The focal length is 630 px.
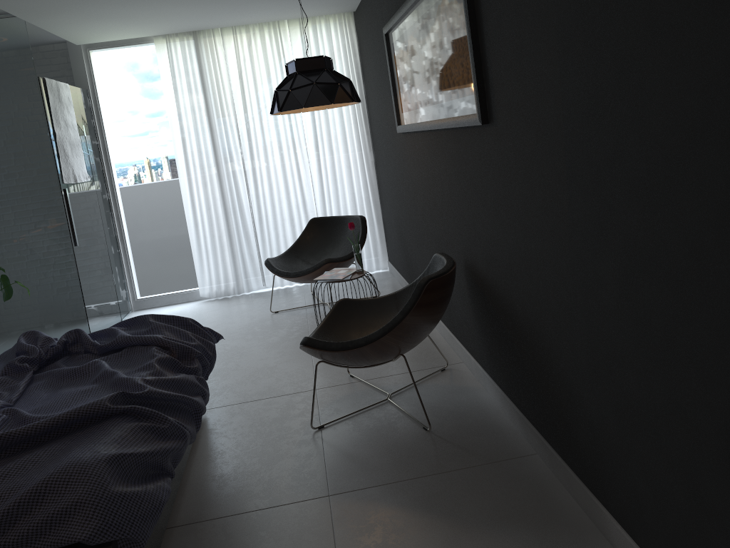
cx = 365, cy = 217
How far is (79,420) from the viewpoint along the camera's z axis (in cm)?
215

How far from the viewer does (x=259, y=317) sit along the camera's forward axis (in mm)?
5184

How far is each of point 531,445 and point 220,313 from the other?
347 cm

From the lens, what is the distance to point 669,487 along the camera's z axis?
1587 millimetres

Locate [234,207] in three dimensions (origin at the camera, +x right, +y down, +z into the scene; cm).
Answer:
(-123, -10, 597)

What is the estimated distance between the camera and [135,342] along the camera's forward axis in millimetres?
2751

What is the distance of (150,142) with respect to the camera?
5924 mm

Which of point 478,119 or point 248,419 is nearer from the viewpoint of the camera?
point 478,119

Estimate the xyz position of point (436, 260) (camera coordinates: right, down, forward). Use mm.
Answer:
(378, 223, 3326)

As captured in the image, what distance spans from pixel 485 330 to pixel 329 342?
768 mm

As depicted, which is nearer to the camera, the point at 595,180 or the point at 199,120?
the point at 595,180

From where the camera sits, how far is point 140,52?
582 cm

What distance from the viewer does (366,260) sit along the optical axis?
6209 millimetres

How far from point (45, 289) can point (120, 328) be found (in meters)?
2.13

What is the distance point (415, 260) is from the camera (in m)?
4.68

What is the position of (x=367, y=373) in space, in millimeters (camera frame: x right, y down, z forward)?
(14, 901, 3646)

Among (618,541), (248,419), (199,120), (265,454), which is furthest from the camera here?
(199,120)

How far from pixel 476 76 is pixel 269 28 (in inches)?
147

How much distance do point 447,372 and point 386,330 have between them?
86cm

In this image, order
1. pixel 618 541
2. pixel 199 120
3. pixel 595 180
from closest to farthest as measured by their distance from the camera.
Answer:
pixel 595 180
pixel 618 541
pixel 199 120

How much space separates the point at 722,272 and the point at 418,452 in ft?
5.76

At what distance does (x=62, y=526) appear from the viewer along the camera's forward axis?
1.77 metres

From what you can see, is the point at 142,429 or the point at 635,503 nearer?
the point at 635,503
